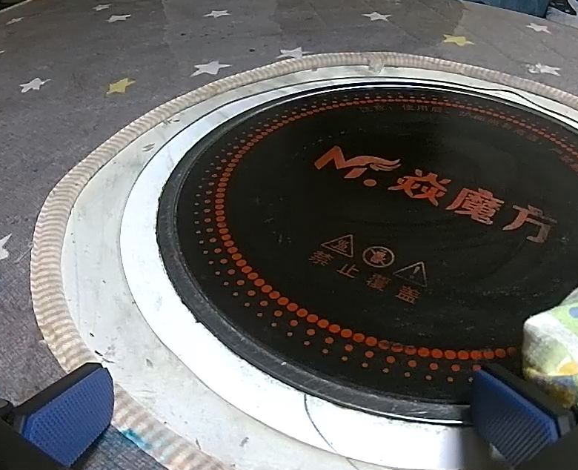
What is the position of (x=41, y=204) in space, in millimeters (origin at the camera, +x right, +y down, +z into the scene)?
(-114, -14, 236)

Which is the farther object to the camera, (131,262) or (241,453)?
(131,262)

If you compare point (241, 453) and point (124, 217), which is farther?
point (124, 217)

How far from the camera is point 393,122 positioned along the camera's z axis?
297 millimetres

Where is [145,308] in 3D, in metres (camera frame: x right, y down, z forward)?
(-0.051, 0.026, 0.189)

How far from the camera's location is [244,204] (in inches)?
9.36

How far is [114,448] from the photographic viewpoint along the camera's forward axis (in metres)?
0.14

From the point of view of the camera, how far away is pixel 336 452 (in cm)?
14.3

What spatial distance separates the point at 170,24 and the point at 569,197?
1.205 ft

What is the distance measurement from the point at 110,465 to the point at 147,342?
0.05 m

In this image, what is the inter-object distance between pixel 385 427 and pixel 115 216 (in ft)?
0.48

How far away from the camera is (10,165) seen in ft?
0.86

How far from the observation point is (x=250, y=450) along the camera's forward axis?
144 millimetres

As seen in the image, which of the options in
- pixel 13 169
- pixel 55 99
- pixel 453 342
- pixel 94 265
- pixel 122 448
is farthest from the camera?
pixel 55 99

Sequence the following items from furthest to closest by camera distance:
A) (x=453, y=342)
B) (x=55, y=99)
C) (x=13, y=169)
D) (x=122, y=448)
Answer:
(x=55, y=99) > (x=13, y=169) > (x=453, y=342) > (x=122, y=448)

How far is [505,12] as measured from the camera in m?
0.48

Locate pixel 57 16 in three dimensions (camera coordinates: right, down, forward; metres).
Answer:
(-0.242, -0.228, 0.505)

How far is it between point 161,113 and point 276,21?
7.62 inches

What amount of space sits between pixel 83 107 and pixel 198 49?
11.9 centimetres

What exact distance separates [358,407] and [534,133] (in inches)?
8.29

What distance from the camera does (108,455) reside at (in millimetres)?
140

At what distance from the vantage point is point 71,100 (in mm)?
329

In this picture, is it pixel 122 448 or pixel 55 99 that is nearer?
pixel 122 448
